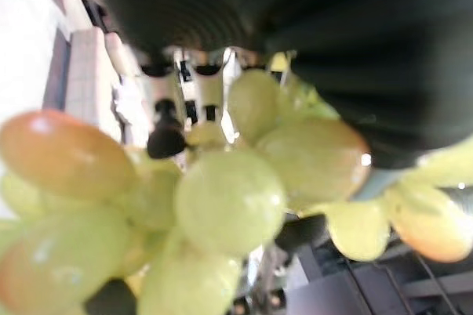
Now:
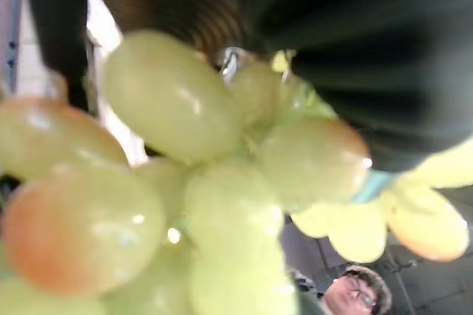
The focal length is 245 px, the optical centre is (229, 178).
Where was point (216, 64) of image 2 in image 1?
on the gripper
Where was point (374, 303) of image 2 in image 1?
out of view
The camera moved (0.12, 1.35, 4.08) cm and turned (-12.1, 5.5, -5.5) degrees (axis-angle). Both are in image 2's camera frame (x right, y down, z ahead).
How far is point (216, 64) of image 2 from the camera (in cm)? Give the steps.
In image 1: it moves with the camera, so can't triangulate
Estimated depth: about 7.9 cm
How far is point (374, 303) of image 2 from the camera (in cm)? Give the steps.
In image 1: out of view, so can't triangulate
Estimated depth: about 83.4 cm
